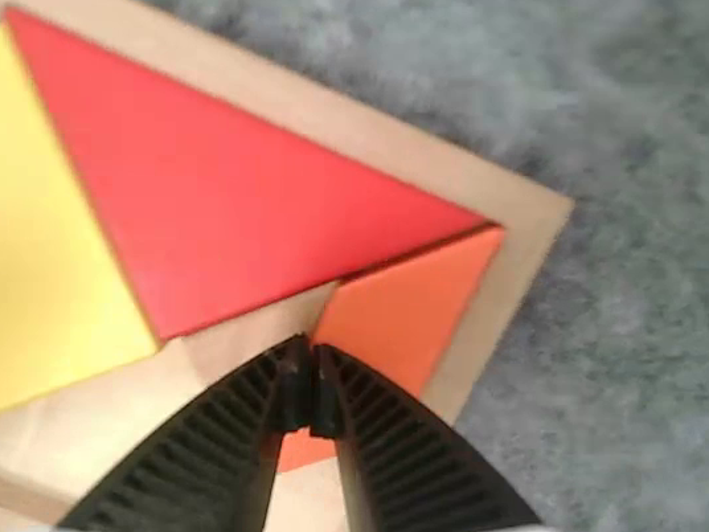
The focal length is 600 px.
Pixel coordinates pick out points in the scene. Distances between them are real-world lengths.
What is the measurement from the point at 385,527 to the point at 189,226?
0.215 ft

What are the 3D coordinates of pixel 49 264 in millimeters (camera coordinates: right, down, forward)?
(-61, 0, 119)

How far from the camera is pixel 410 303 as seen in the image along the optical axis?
0.119 m

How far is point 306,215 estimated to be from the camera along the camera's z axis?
0.114 metres

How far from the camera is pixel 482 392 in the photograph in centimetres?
13.5

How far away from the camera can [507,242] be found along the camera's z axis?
115 mm

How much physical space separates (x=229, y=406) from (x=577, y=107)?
8.5 cm

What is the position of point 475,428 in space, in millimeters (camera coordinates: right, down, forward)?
(27, 36, 137)

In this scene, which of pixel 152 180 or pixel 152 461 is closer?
pixel 152 461

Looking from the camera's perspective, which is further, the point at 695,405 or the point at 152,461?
the point at 695,405

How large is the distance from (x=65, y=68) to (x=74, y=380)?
0.206 feet

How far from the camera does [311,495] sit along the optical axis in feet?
0.455

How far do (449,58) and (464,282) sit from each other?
4.3 cm

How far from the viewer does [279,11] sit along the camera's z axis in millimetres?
113

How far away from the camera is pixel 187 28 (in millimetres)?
106

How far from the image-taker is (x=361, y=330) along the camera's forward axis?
12.1cm

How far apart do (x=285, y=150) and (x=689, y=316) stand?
90 mm

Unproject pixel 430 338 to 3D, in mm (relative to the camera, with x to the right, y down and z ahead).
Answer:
(15, 14, 121)

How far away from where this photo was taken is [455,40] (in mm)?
114

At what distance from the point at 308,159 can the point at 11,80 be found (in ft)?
0.187

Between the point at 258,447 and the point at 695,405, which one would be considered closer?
the point at 258,447
